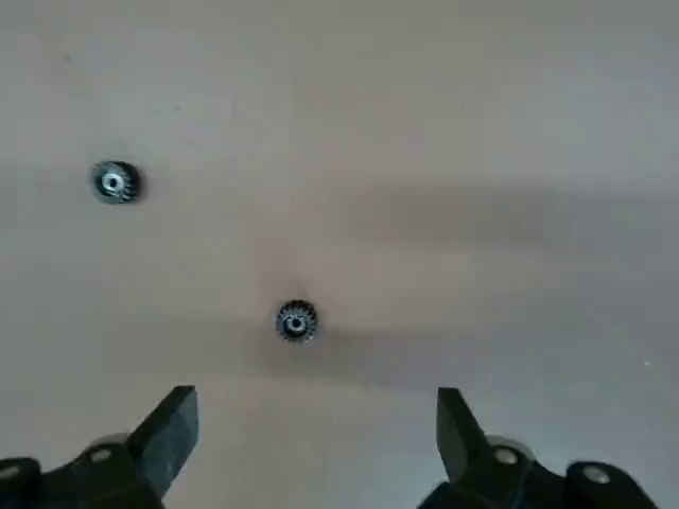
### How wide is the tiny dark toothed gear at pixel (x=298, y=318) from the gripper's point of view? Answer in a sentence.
The tiny dark toothed gear at pixel (x=298, y=318) is approximately 2 cm in width.

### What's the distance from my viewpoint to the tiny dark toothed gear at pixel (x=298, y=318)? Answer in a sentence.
In this image, the depth of the tiny dark toothed gear at pixel (x=298, y=318) is roughly 22 cm.

